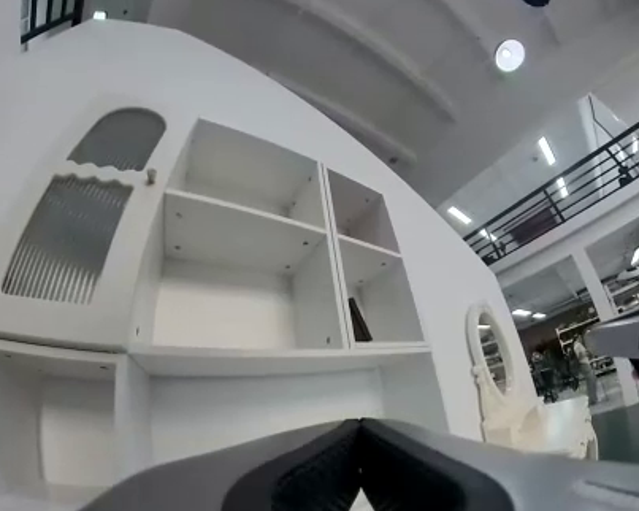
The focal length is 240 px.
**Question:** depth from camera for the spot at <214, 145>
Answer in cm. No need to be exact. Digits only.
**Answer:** 71

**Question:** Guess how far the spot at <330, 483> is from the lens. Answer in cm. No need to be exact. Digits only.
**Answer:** 7

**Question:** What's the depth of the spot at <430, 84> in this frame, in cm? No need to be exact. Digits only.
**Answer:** 405

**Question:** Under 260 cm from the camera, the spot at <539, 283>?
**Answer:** no

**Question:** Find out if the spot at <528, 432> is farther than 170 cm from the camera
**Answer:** no

